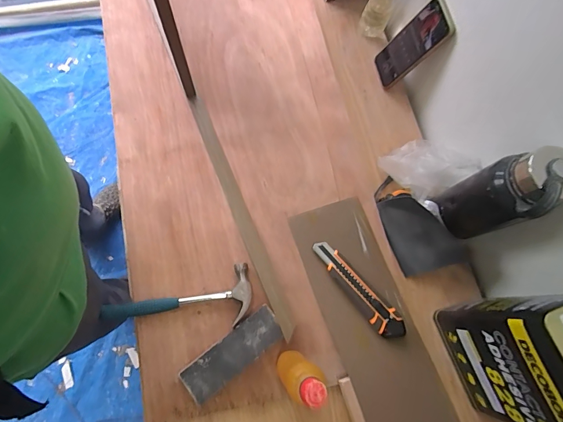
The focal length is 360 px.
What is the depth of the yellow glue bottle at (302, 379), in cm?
50.0
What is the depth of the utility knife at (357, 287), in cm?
60.2
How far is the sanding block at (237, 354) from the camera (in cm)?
57.7
